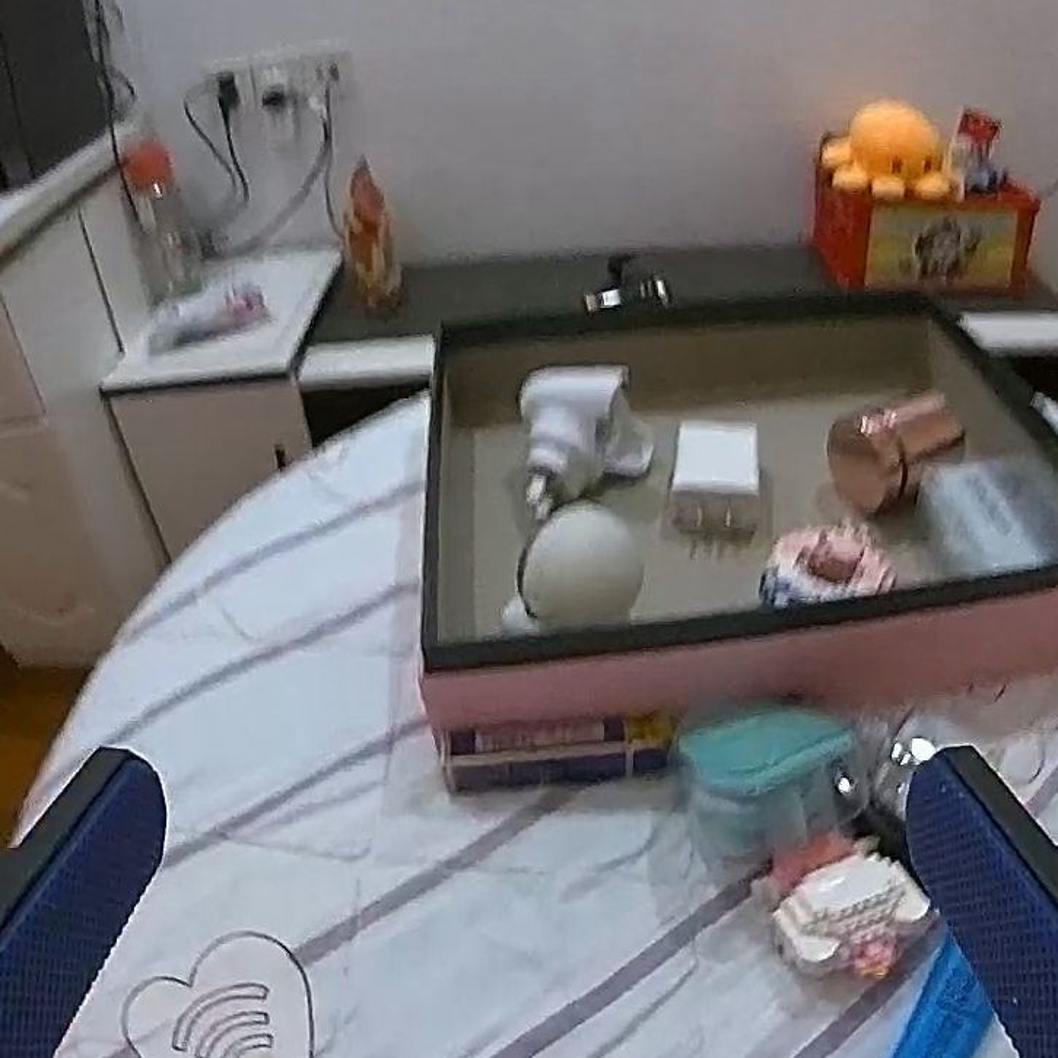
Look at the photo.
**If the robot finishes with the white charger-like block near (714, 473) and moves on to the copper cylinder near (877, 453), is its sideways motion in the image to the right or left?**
Right

**Sliding the copper cylinder near (877, 453) straight sideways in the image until it meets the white charger-like block near (714, 473), which direction would it travel: left or right?**
Left

